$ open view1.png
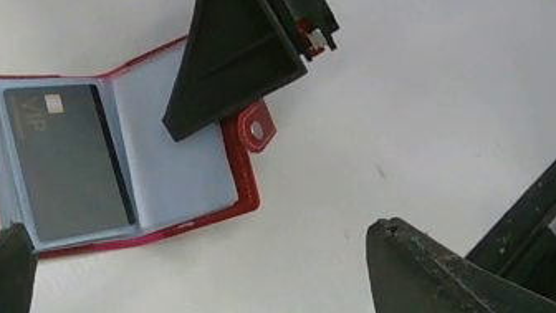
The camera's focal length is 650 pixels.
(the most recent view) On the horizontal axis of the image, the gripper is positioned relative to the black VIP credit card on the right.
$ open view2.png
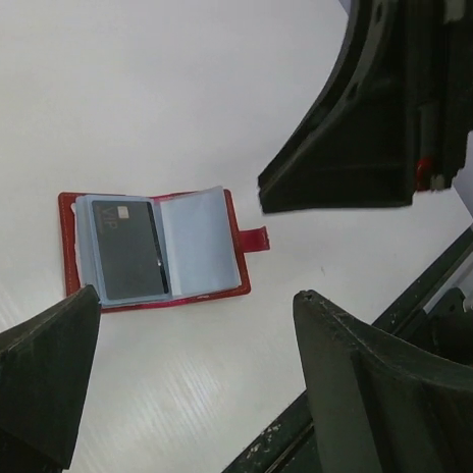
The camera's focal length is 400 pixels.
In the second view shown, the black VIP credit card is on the left.
